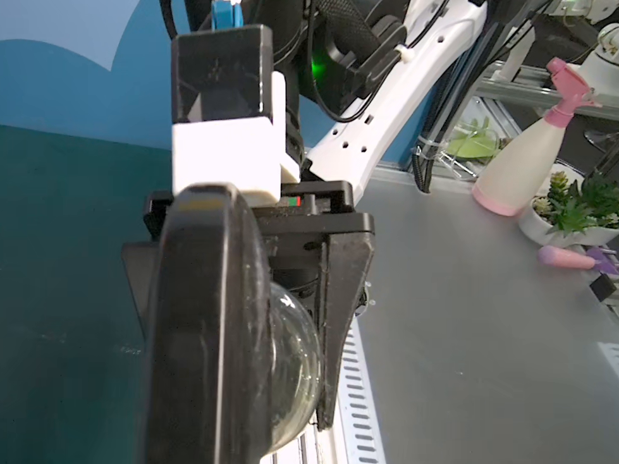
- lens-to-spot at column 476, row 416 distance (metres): 0.499
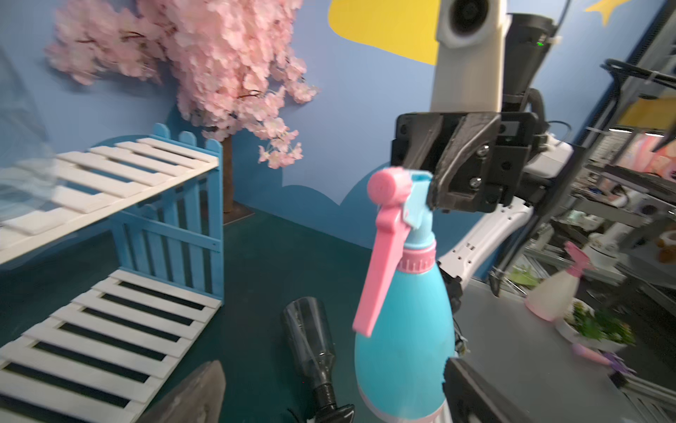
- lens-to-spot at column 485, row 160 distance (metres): 0.177
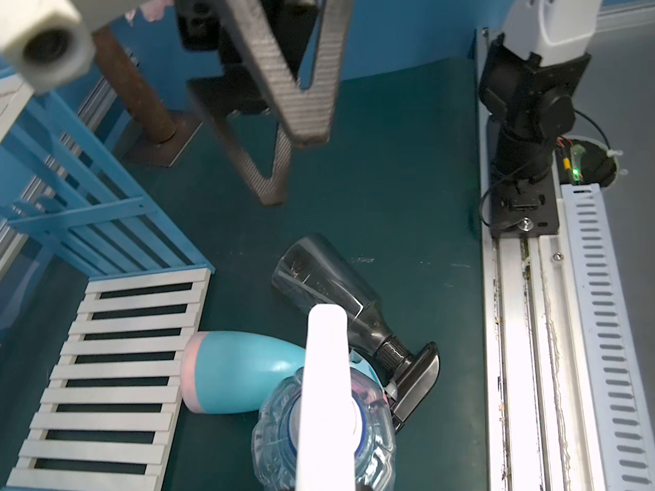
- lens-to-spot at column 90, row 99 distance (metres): 0.703
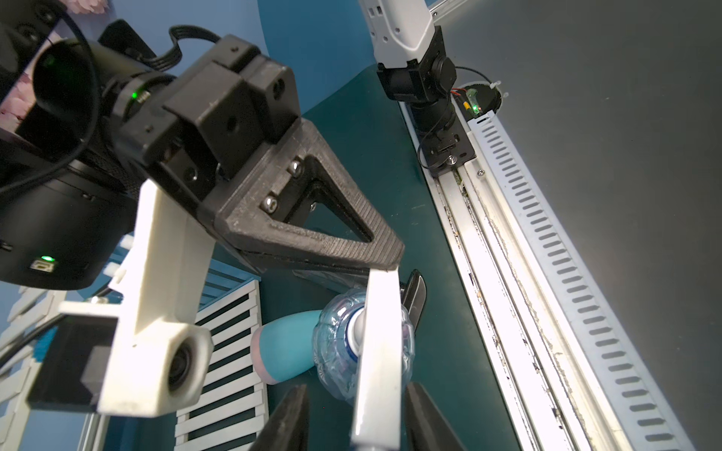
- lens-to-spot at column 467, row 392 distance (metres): 0.294
